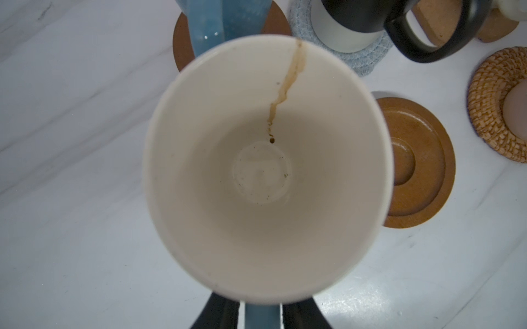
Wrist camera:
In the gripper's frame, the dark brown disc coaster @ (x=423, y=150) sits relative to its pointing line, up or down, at 0.021 meters up.
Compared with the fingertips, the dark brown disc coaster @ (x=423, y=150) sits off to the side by 0.146 meters right.
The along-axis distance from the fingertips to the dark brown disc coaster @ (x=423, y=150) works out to 0.089 meters.
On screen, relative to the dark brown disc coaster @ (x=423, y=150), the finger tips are lower.
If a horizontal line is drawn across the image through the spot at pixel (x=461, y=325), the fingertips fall above it.
